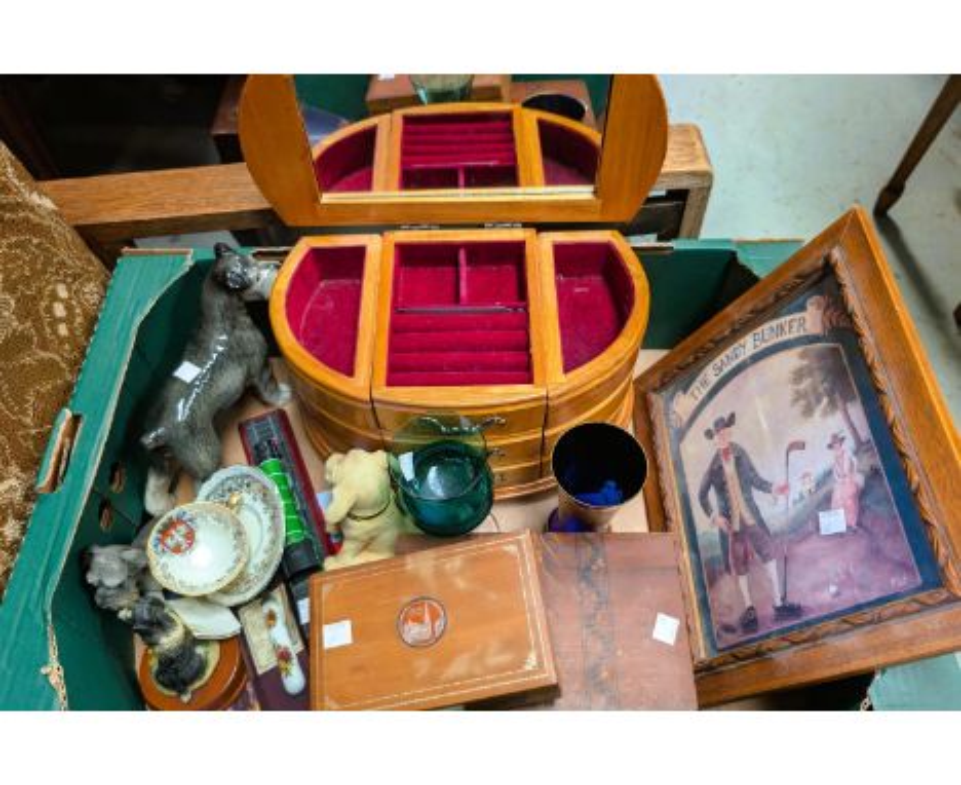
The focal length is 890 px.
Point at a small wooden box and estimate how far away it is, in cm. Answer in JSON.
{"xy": [432, 629], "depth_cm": 56.8}
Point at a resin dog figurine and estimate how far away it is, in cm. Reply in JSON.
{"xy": [210, 377], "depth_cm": 70.6}
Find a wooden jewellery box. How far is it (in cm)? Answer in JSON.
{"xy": [458, 282], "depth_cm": 71.5}
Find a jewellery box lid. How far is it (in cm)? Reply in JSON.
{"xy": [444, 202], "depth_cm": 70.8}
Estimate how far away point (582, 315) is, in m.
0.713
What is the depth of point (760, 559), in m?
0.614
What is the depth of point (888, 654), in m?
0.517
